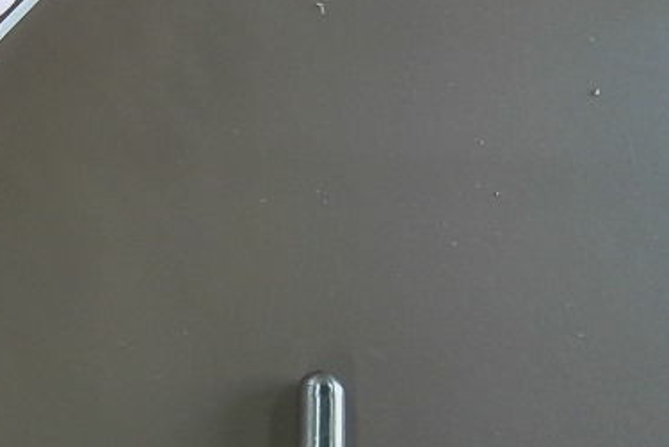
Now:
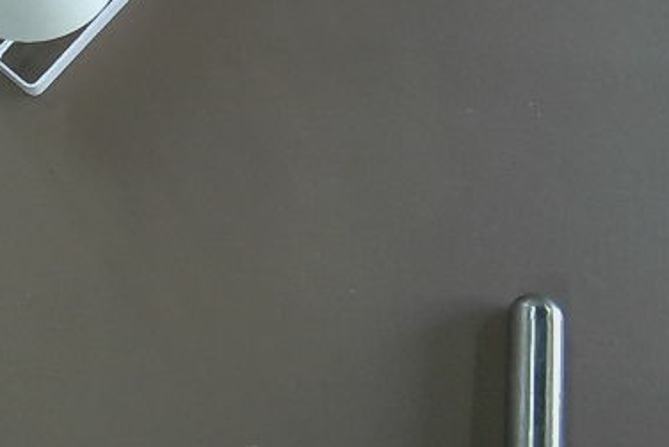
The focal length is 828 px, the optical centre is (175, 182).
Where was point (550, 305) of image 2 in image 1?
[332, 381]
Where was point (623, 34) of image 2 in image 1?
[399, 126]
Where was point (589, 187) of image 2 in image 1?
[370, 268]
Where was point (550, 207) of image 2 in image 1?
[335, 288]
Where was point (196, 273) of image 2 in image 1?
[6, 368]
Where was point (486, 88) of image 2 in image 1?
[277, 179]
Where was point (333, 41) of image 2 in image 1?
[136, 139]
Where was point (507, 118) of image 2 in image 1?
[296, 207]
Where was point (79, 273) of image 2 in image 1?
out of view
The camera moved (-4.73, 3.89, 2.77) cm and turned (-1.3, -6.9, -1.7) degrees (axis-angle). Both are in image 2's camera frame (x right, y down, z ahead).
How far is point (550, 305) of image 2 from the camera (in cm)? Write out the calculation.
In image 1: (332, 381)
Lens distortion: small
With the camera's turn undone = (332, 381) rotated by (1.3, 6.9, 1.7) degrees = (431, 373)
Parallax in x = 431 − 550 = -119 px
Pixels from centre = 431 − 175 = 256 px
Depth = (focal length × move right − pixels from centre × move ahead) / parallax = (828 × (-4.73) − 256 × 2.77) / (-119) = (-3916.44 − 709.12) / (-119) = -4625.56 / (-119) = 38.9 cm
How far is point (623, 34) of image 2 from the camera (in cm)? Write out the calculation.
In image 1: (399, 126)
Lens distortion: small
With the camera's turn undone = (399, 126) rotated by (1.3, 6.9, 1.7) degrees = (513, 113)
Parallax in x = 513 − 623 = -110 px
Pixels from centre = 513 − 175 = 338 px
Depth = (focal length × move right − pixels from centre × move ahead) / parallax = (828 × (-4.73) − 338 × 2.77) / (-110) = (-3916.44 − 936.26) / (-110) = -4852.7 / (-110) = 44.1 cm
